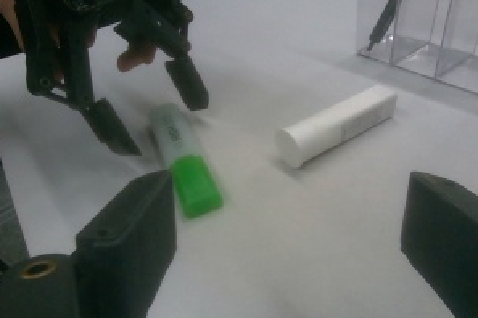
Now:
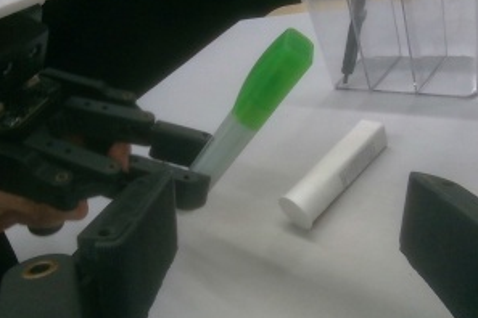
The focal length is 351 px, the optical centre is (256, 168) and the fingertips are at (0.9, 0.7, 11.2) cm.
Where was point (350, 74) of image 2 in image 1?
[376, 43]
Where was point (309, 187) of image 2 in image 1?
[311, 128]
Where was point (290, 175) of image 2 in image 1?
[295, 112]
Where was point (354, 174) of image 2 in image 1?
[355, 132]
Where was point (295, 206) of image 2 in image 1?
[292, 142]
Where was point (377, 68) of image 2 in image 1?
[404, 46]
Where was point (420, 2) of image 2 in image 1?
[467, 0]
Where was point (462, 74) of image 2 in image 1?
out of view
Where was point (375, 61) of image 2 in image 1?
[404, 41]
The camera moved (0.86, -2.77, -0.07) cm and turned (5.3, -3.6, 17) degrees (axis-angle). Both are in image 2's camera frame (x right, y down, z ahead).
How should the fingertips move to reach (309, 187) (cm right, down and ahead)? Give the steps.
Same point in image 1: (311, 128)
Lens distortion: small
Corrected for the turn = (311, 128) rotated by (-5.3, 3.6, -17) degrees = (324, 142)
Shift in y = 142 - 187 = -45 px
Pixels from centre = 142 - 168 = -26 px
Depth = (focal length * move down - pixels from centre * move ahead) / shift = (351 * (-2.77) - (-26) * (-0.07)) / (-45) = (-972.27 - 1.82) / (-45) = -974.09 / (-45) = 21.6 cm
Right of the camera = (x - centre x) * depth / focal length = (309 - 256) * 21.6 / 351 = 3.3 cm
Down from the camera = (y - centre y) * depth / focal length = (187 - 168) * 21.6 / 351 = 1.2 cm
From the fingertips = (right, down, depth) - fingertips = (3.3, 1.2, 21.6) - (0.9, 0.7, 11.2) = (2.4, 0.5, 10.4) cm
Between the fingers? no
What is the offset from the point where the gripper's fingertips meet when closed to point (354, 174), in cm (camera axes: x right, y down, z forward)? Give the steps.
Same point in image 1: (355, 132)
Lens distortion: small
Corrected for the turn = (355, 132) rotated by (-5.3, 3.6, -17) degrees = (368, 133)
Shift in y = 133 - 174 = -41 px
Pixels from centre = 133 - 168 = -35 px
Depth = (focal length * move down - pixels from centre * move ahead) / shift = (351 * (-2.77) - (-35) * (-0.07)) / (-41) = (-972.27 - 2.45) / (-41) = -974.72 / (-41) = 23.8 cm
Right of the camera = (x - centre x) * depth / focal length = (354 - 256) * 23.8 / 351 = 6.6 cm
Down from the camera = (y - centre y) * depth / focal length = (174 - 168) * 23.8 / 351 = 0.4 cm
From the fingertips = (right, down, depth) - fingertips = (6.6, 0.4, 23.8) - (0.9, 0.7, 11.2) = (5.7, -0.3, 12.6) cm
Between the fingers? no
